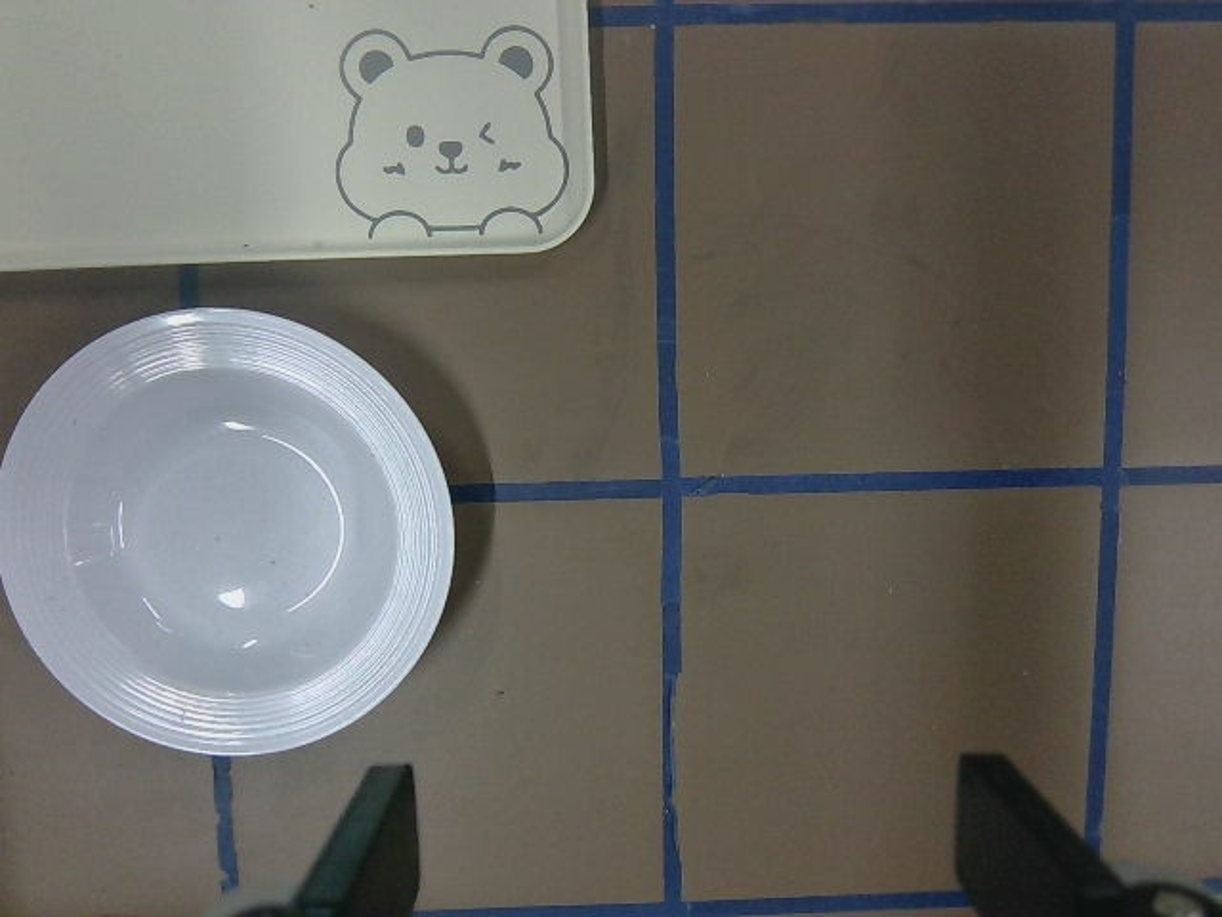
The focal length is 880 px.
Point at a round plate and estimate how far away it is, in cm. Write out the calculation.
Pixel: (226, 524)
Edges: (226, 310), (226, 753)
Apparent size = 753 − 310 = 443 px
Real size ≈ 22.2 cm
Distance = focal length × real size ÷ apparent size = 880 × 22.2 ÷ 443 = 44.1 cm
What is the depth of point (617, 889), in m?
0.49
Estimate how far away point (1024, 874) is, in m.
0.12
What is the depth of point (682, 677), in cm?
47.9
